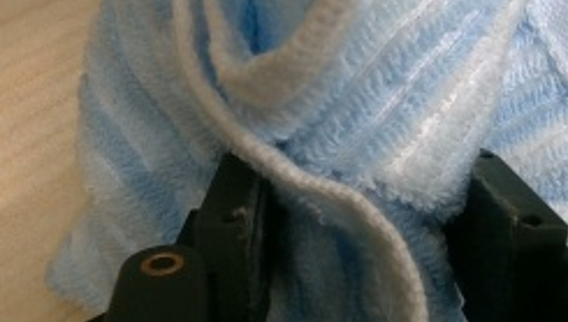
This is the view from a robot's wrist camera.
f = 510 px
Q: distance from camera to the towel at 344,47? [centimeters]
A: Around 7.8 centimeters.
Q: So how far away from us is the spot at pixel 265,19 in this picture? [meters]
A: Maybe 0.085 meters.
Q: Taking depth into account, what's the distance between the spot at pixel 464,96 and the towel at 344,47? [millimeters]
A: Somewhere around 23 millimeters.
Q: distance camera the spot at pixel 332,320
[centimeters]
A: It's 8.4 centimeters away.
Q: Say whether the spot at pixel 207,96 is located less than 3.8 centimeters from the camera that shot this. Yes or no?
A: no
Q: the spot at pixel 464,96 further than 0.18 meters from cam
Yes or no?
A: no
